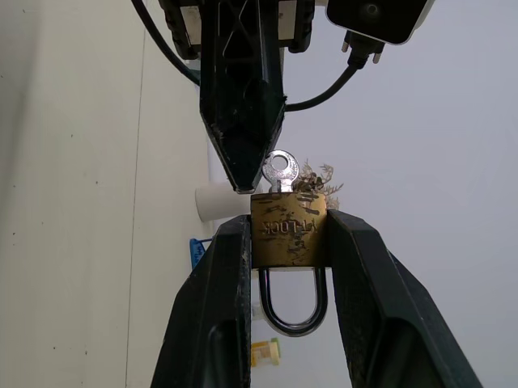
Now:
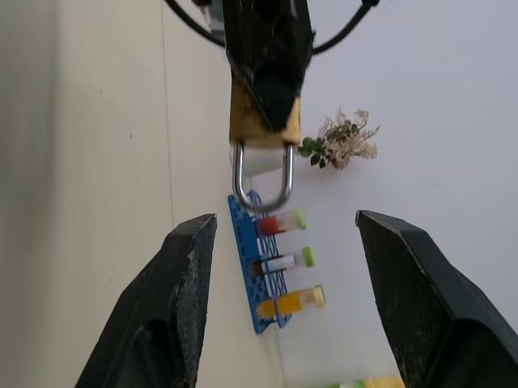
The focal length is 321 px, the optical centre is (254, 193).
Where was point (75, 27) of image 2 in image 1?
[56, 62]
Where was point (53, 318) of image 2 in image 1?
out of view
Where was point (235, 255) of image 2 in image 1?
hidden
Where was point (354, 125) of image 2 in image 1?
[319, 178]
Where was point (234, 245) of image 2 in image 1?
hidden
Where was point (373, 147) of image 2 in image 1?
[336, 201]
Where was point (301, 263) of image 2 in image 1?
[259, 315]
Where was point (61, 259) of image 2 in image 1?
[2, 317]
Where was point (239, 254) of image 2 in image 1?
hidden
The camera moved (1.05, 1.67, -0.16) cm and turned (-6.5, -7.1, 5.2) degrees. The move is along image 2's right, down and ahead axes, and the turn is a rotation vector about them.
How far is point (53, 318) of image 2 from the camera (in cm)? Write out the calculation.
Same point in image 1: out of view, so can't triangulate
Depth ≈ 17.5 cm
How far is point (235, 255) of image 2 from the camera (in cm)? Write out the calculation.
Same point in image 1: hidden, so can't triangulate
Depth ≈ 52.3 cm
